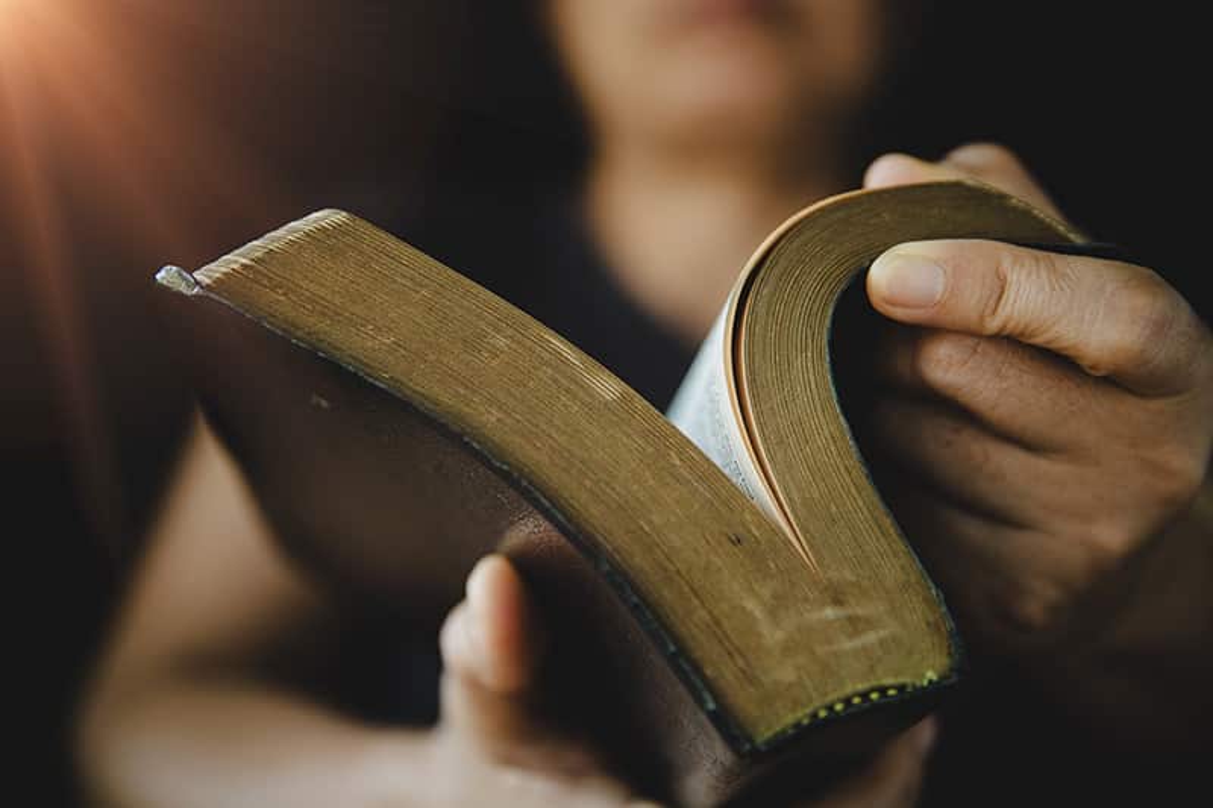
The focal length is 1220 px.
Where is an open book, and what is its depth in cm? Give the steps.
Position in the image: (605, 485)
Edges: (166, 281), (946, 614)
Apparent span = sqrt((946 - 166)^2 + (614 - 281)^2) = 848 px
True span ≈ 17.0 cm
Distance from the camera = focal length * true span / apparent span = 1220 * 17.0 / 848 = 24.5 cm
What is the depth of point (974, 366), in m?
0.291
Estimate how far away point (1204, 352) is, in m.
0.296
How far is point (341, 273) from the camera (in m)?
0.242
